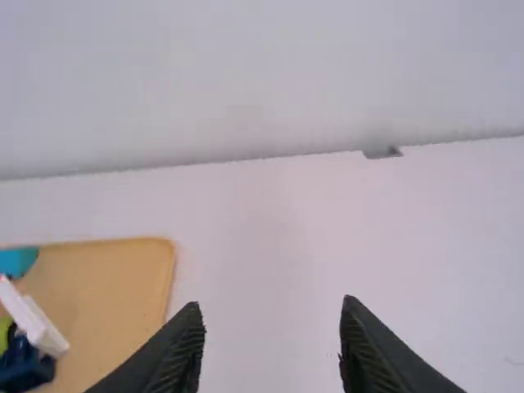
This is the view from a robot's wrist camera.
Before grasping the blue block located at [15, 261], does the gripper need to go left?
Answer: Yes.
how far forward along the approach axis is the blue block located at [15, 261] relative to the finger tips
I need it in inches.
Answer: Projected onto the approach axis, the distance from the fingertips to the blue block located at [15, 261] comes to 9.2 in.
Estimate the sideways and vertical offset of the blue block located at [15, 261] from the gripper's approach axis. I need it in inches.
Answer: Aligning the claw with the blue block located at [15, 261] in the gripper's frame takes 11.8 in left and 6.2 in down.
